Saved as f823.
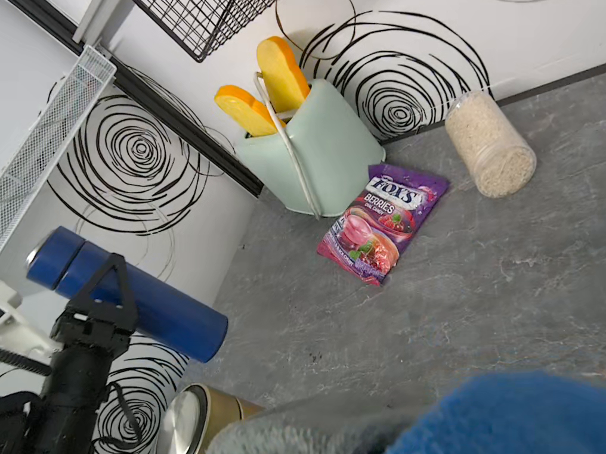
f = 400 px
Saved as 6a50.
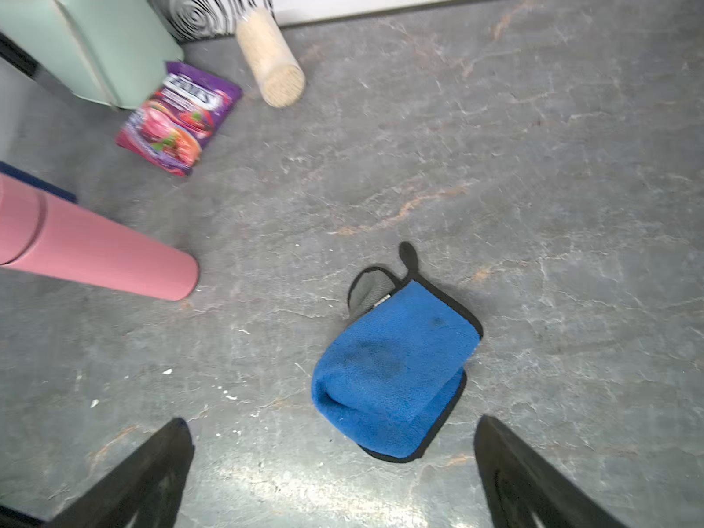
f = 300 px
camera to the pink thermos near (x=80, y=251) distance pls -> Roughly 25.2 cm.
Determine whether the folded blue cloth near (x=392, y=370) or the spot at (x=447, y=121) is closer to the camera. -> The folded blue cloth near (x=392, y=370).
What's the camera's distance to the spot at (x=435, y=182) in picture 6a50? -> Roughly 37.5 cm.
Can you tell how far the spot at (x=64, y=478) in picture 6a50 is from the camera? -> Roughly 36.4 cm.
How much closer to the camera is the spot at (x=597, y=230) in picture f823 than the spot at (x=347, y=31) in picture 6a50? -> 9.6 cm.
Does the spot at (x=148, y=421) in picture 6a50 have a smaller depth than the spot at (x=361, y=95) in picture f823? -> Yes.
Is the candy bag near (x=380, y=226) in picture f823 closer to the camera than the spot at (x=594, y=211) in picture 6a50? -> No.
